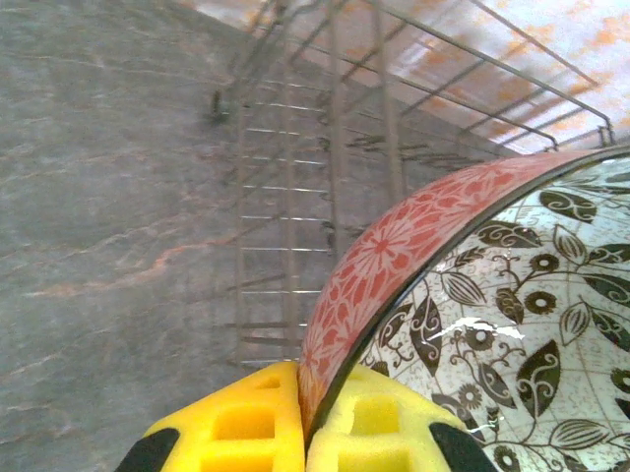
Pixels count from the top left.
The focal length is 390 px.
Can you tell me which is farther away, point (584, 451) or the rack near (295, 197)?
the rack near (295, 197)
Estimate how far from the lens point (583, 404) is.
approx. 12.7 cm
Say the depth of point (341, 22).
approx. 43.2 cm
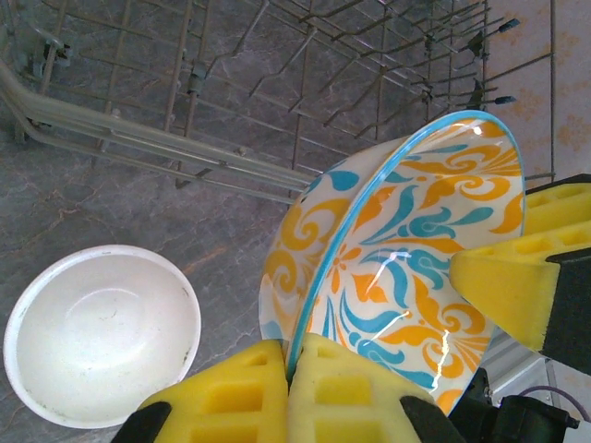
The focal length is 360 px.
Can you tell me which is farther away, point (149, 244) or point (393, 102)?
point (393, 102)
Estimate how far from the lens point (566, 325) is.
approx. 11.9 cm
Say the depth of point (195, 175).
approx. 33.3 cm
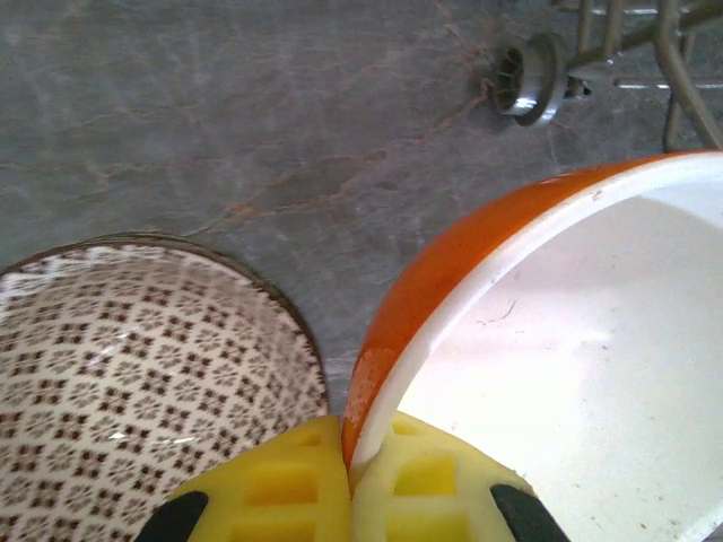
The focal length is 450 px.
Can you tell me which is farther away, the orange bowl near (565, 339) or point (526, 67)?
point (526, 67)
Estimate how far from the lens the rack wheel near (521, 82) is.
approx. 17.3 cm
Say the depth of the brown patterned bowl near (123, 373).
approx. 17.8 cm
